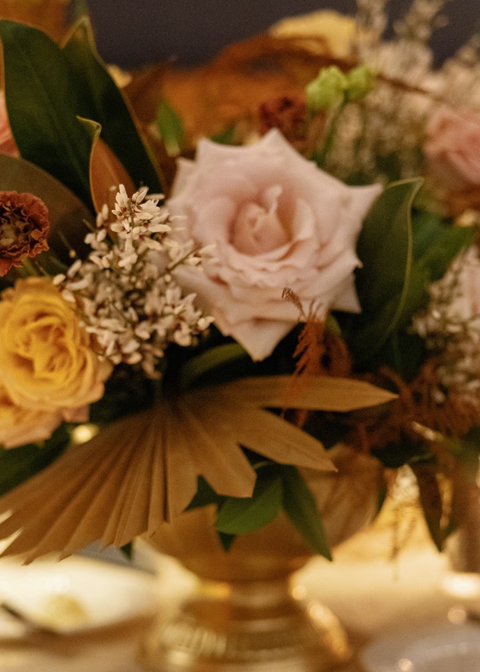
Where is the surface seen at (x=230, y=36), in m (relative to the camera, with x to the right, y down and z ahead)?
(-0.01, -0.47, 2.29)

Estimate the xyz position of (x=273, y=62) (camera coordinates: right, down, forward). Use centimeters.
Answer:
(3, -20, 108)

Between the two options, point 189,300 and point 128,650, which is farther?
point 128,650

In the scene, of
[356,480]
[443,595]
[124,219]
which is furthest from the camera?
[443,595]

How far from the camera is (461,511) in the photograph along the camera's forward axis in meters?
0.97

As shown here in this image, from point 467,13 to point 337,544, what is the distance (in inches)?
72.2

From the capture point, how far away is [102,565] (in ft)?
4.11

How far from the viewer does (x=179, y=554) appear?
39.8 inches

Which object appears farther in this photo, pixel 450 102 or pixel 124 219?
pixel 450 102

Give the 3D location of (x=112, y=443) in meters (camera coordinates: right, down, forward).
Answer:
(-0.08, 0.07, 0.91)

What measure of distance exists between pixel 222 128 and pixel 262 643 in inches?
15.0

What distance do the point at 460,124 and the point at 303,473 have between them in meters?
0.30

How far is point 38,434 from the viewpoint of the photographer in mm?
878

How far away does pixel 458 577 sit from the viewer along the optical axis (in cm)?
123

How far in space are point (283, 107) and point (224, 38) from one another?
4.48 ft

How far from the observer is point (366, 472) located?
0.96m

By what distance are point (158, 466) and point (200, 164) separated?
187 millimetres

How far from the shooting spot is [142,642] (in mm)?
1059

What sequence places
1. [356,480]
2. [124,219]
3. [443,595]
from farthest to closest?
1. [443,595]
2. [356,480]
3. [124,219]

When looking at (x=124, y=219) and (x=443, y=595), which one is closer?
(x=124, y=219)

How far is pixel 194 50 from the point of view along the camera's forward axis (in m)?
2.25

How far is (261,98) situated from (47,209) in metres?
0.28

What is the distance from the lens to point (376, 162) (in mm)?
1099
